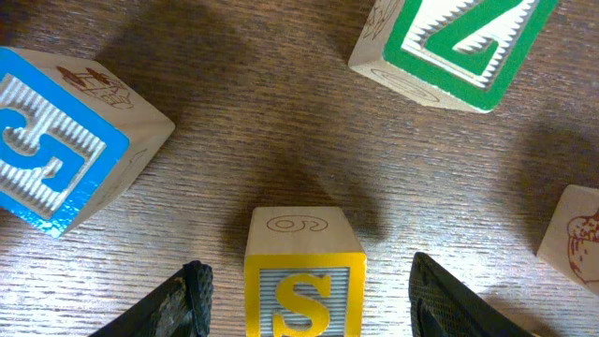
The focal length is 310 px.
which closer to hand, the wooden cube at pixel (568, 251) or the block at pixel (304, 252): block
